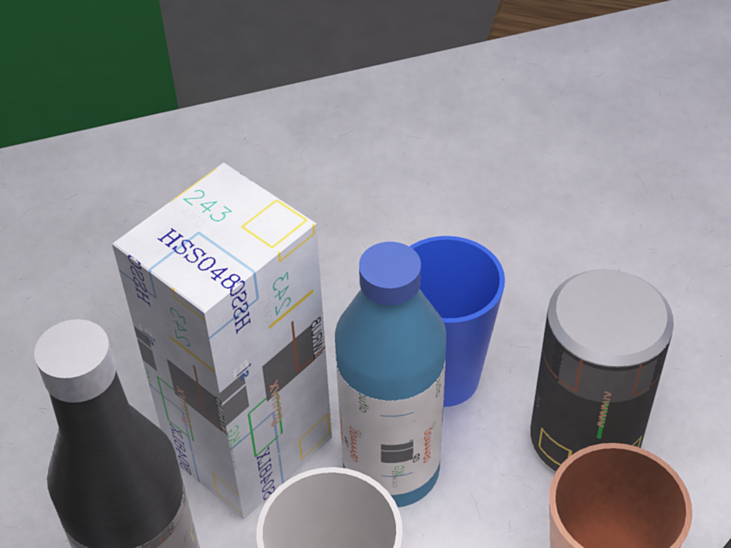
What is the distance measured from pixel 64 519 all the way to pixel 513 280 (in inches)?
14.53

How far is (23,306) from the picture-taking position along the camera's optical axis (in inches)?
31.95

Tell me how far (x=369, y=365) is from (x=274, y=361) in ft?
0.180

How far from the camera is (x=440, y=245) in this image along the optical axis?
0.716m

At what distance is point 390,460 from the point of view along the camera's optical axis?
668mm

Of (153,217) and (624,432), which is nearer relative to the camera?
(153,217)

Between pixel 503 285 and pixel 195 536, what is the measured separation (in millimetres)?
220

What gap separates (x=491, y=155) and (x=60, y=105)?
3.824 feet

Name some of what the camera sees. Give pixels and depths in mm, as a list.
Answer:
- box [231,333]: 587 mm
- can [599,363]: 625 mm

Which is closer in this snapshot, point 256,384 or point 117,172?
point 256,384

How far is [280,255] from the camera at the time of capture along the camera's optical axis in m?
0.584

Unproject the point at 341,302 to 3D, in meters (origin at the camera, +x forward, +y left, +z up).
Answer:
(0.808, 0.016, -0.019)

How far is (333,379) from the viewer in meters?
0.767

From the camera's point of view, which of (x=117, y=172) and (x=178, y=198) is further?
(x=117, y=172)

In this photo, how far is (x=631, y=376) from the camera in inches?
24.89

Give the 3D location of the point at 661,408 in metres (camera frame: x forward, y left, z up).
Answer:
(0.748, -0.182, -0.083)

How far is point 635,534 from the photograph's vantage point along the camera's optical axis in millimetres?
647

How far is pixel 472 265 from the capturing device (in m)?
0.721
